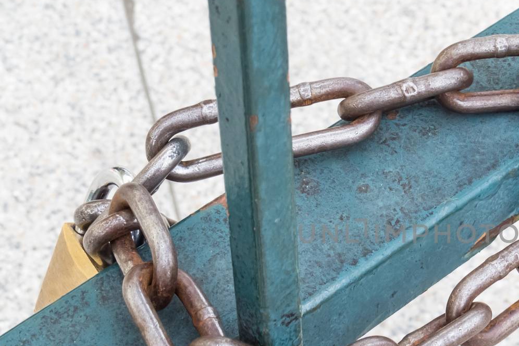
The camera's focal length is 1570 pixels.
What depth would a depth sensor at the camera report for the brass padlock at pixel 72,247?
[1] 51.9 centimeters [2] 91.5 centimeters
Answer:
[1]
